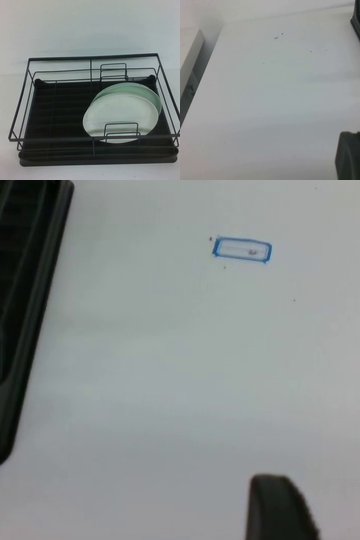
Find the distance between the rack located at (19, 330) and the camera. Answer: About 32.4 centimeters.
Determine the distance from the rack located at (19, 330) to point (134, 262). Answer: 11.4 centimeters
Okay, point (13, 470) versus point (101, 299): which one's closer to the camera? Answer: Point (13, 470) is nearer the lens.
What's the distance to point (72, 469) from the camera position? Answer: Roughly 29.1 centimeters from the viewpoint.
